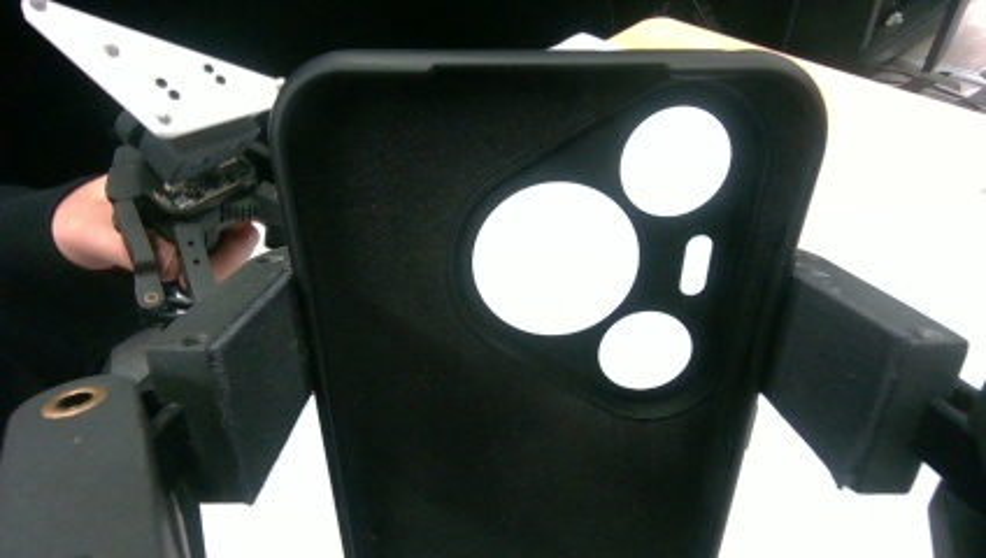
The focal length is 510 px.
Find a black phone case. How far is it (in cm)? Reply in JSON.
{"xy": [505, 459], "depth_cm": 9.6}
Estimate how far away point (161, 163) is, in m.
0.217
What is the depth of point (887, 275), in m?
0.284
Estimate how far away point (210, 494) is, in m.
0.072
